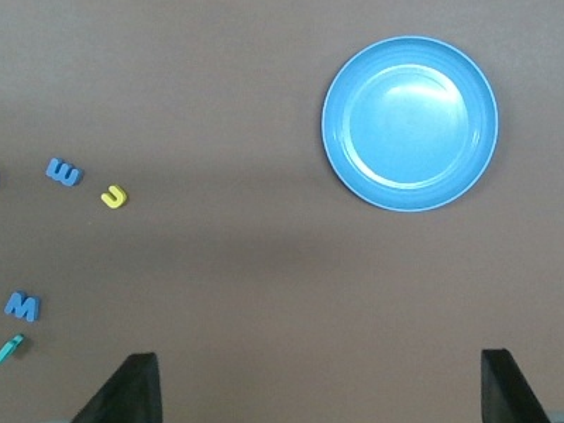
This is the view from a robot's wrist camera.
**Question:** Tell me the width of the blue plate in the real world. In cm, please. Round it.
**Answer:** Roughly 19 cm.

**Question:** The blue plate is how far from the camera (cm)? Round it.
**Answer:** Roughly 63 cm.

